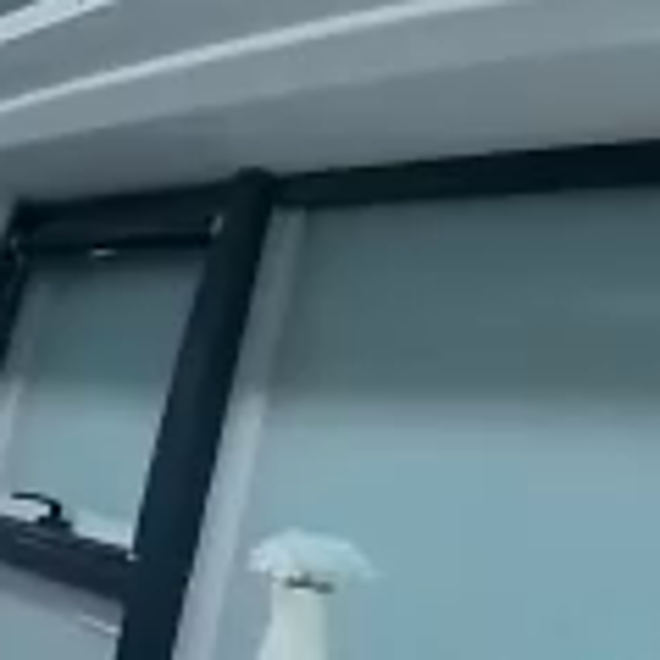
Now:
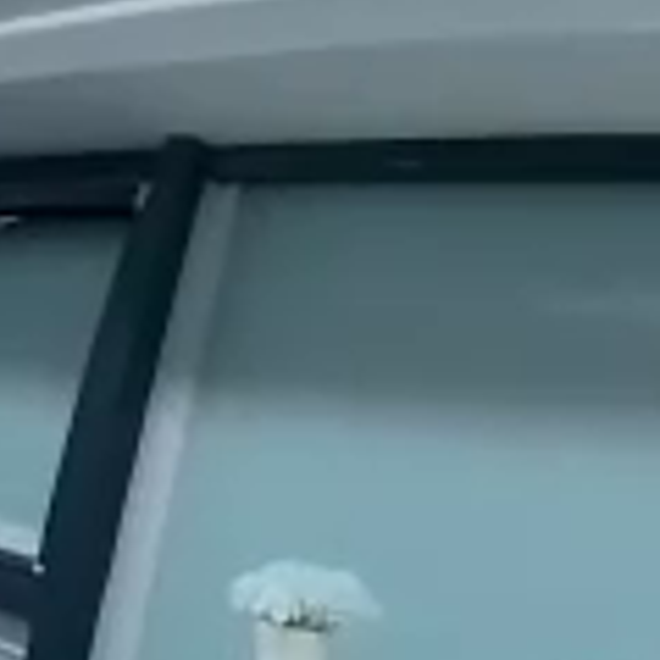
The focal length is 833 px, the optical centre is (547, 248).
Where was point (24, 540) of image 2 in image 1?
[122, 534]
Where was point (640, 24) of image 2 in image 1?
[626, 39]
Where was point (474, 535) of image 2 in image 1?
[507, 519]
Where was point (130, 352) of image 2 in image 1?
[208, 364]
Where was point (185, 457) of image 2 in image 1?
[260, 457]
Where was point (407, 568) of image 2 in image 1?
[448, 551]
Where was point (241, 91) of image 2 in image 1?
[292, 125]
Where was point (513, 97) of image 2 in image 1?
[528, 113]
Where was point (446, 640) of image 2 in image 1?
[482, 616]
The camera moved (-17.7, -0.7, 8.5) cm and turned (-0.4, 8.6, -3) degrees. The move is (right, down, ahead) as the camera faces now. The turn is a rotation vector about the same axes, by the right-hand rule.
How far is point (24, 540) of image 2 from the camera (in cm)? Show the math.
In image 1: (122, 534)
Lens distortion: too large to triangulate
Depth: about 139.9 cm
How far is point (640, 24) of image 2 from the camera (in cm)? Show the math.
In image 1: (626, 39)
Lens distortion: small
Without the rotation = (626, 39) rotated by (0.4, -8.6, 3) degrees = (512, 35)
Parallax in x = 512 - 640 = -128 px
Pixels from centre = 512 - 547 = -35 px
Depth = (focal length * move right - pixels from centre * move ahead) / parallax = (833 * (-17.7) - (-35) * 8.5) / (-128) = (-14744.1 - (-297.5)) / (-128) = -14446.6 / (-128) = 112.9 cm
